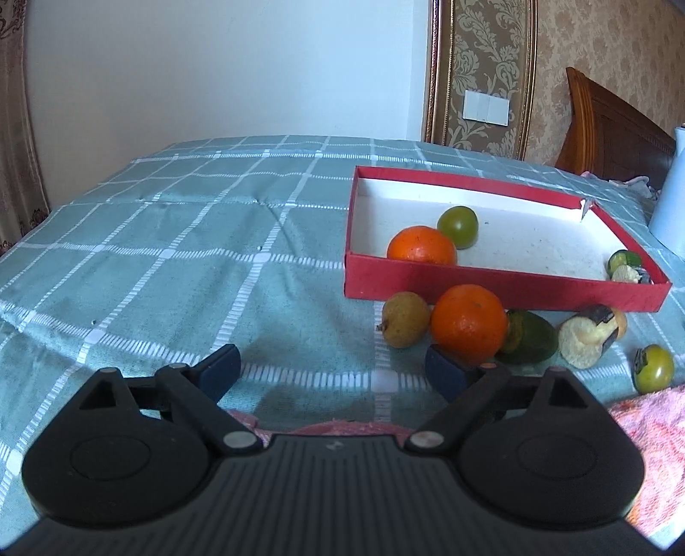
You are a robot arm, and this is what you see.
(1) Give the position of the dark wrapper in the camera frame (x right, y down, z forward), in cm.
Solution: (15.2, 4.1, 14.2)
